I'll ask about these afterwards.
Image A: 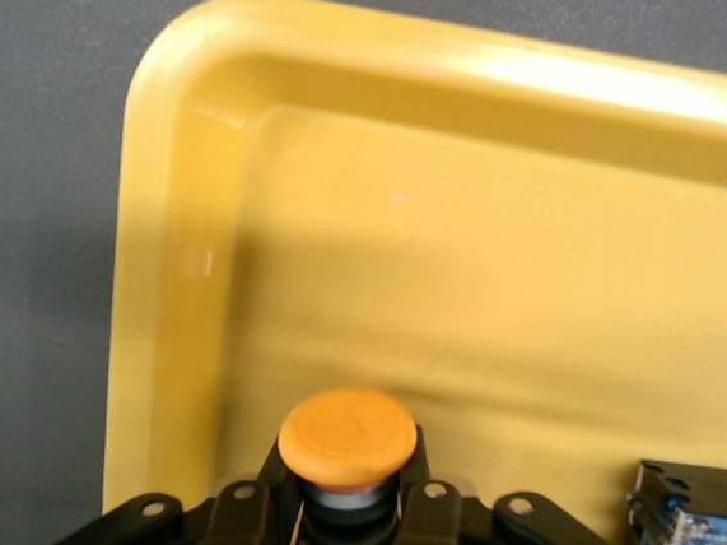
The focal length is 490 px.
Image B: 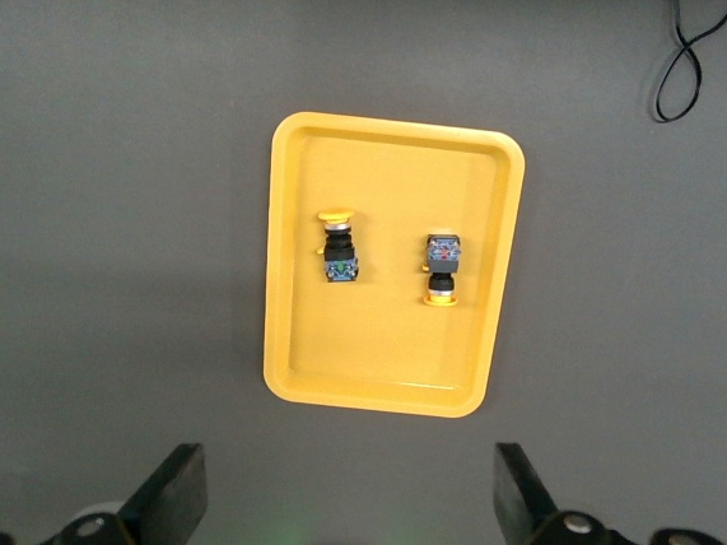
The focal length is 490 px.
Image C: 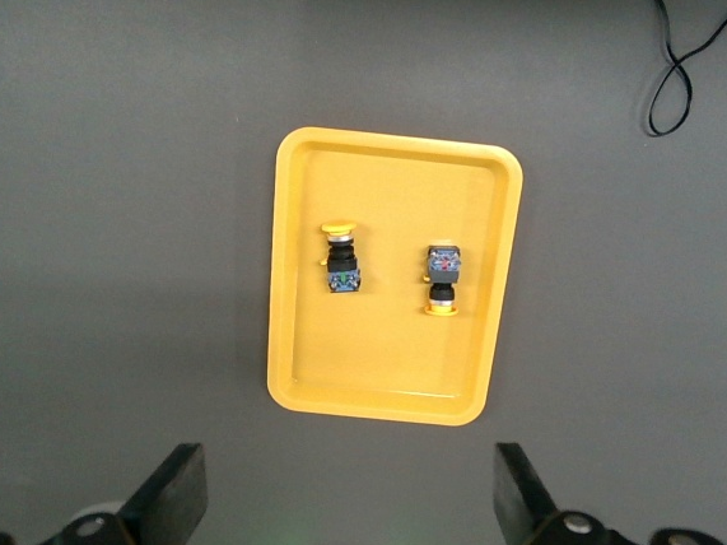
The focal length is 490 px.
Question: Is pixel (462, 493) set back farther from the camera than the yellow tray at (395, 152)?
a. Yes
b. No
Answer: a

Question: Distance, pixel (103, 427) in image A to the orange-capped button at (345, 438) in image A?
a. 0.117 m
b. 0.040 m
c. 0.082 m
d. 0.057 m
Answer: a

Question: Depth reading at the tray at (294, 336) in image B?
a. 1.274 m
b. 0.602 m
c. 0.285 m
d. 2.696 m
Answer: b

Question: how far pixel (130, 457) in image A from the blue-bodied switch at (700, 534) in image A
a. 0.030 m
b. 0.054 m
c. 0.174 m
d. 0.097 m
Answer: c

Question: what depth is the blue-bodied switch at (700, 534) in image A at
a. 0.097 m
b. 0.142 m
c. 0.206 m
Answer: b

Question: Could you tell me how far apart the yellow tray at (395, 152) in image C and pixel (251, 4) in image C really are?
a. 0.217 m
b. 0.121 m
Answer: a

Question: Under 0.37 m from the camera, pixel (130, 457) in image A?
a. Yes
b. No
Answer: a

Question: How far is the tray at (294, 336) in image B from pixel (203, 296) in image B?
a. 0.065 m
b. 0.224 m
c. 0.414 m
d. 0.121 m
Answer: d

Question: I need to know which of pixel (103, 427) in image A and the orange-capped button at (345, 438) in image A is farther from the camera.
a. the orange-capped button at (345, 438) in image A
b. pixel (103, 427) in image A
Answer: b

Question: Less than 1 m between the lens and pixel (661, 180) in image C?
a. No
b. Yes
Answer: b

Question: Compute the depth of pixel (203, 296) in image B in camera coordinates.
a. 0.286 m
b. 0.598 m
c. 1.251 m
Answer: b

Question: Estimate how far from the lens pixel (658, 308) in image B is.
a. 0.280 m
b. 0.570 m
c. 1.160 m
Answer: b

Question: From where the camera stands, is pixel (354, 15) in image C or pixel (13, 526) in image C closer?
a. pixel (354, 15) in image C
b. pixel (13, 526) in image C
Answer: a

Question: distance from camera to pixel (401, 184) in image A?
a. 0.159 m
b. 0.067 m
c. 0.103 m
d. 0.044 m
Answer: a

